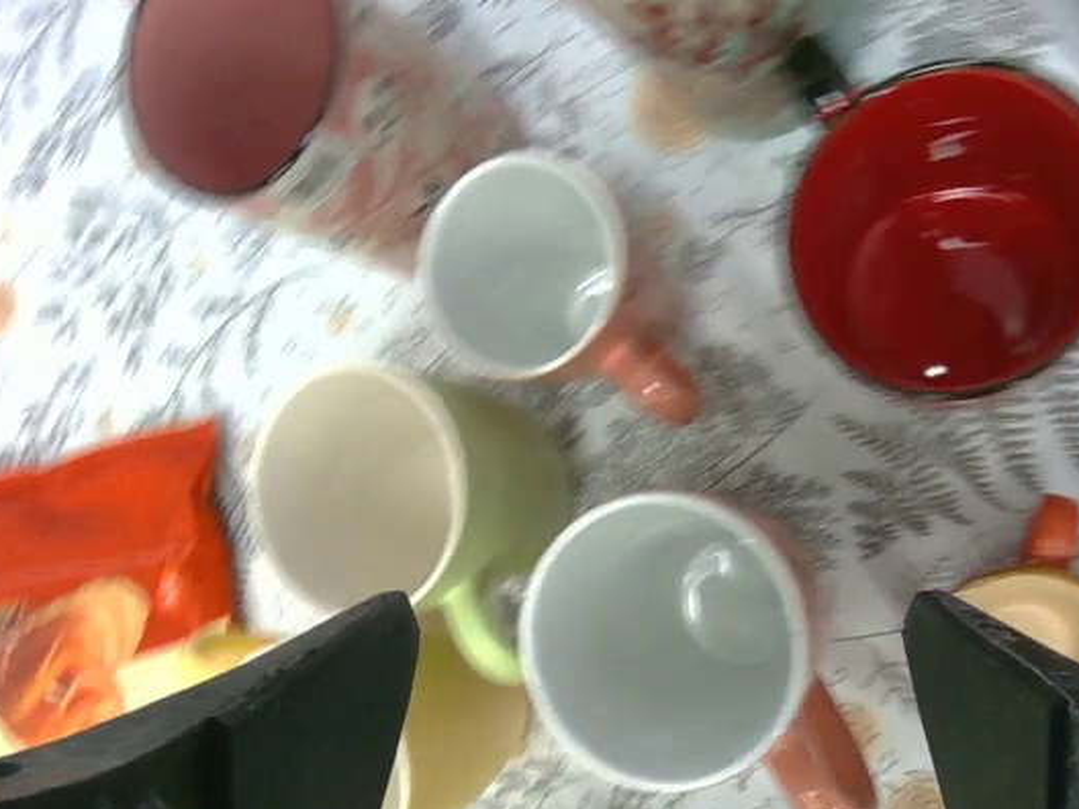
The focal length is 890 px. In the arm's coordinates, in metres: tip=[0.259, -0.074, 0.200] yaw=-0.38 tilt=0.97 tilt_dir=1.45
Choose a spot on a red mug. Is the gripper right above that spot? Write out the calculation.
Red mug: pixel (959, 193)
Where the gripper would land: (782, 583)
Error right in the picture: about 0.045 m
Error up in the picture: about 0.131 m
Picture right, in the arm's axes = (cos(yaw), sin(yaw)) = (cos(-0.38), sin(-0.38)) = (0.929, -0.371)
Picture up, in the arm's axes = (-sin(yaw), cos(yaw)) = (0.371, 0.929)
Move = error right * picture right + error up * picture up = 0.045 * (0.929, -0.371) + 0.131 * (0.371, 0.929) = (0.090, 0.105) m
New position = tip + move = (0.259, -0.074) + (0.090, 0.105) = (0.349, 0.031) m
Distance to move = sqrt(0.090^2 + 0.105^2) = 0.138 m
Lined up (within 0.02 m)? 0.138 >= 0.02, so no
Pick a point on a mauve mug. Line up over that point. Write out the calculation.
Mauve mug: pixel (309, 121)
Where the gripper would land: (782, 583)
Error right in the picture: about -0.132 m
Error up in the picture: about 0.135 m
Picture right, in the arm's axes = (cos(yaw), sin(yaw)) = (cos(-0.38), sin(-0.38)) = (0.929, -0.371)
Picture up, in the arm's axes = (-sin(yaw), cos(yaw)) = (0.371, 0.929)
Move = error right * picture right + error up * picture up = -0.132 * (0.929, -0.371) + 0.135 * (0.371, 0.929) = (-0.073, 0.174) m
New position = tip + move = (0.259, -0.074) + (-0.073, 0.174) = (0.186, 0.100) m
Distance to move = sqrt((-0.073)^2 + 0.174^2) = 0.189 m
Lined up already (within 0.02 m)? 0.189 >= 0.02, so no
